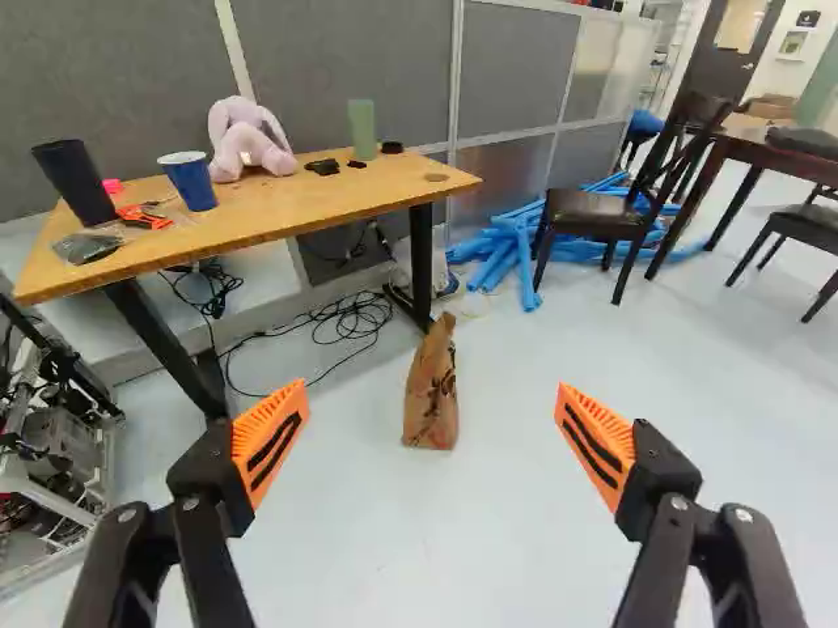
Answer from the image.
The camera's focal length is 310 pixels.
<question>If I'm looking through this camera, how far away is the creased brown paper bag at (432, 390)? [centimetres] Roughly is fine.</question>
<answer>About 90 centimetres.</answer>
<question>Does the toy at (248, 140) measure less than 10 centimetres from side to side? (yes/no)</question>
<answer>No.</answer>
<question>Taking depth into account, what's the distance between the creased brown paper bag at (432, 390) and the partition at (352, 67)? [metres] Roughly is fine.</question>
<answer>About 1.17 metres.</answer>
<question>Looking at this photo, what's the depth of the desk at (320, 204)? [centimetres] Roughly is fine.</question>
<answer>About 78 centimetres.</answer>
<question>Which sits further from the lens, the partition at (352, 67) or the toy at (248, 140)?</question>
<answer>The partition.</answer>
